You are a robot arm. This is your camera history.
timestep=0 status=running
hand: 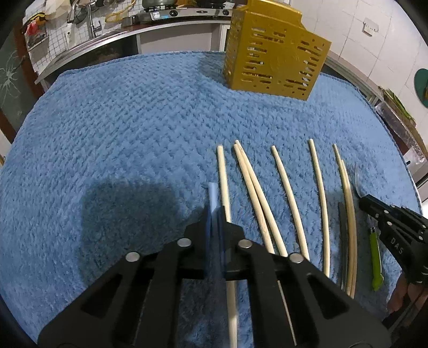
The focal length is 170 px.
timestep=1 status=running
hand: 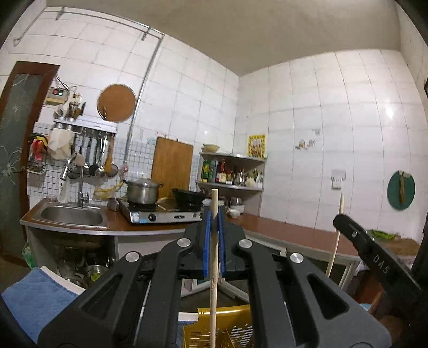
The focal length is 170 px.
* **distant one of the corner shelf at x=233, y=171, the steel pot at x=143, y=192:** The corner shelf.
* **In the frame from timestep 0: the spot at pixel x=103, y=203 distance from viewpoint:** 13 centimetres.
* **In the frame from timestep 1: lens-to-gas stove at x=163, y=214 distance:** 103 centimetres.
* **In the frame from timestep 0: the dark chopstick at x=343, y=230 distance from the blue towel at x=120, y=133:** 28 centimetres.
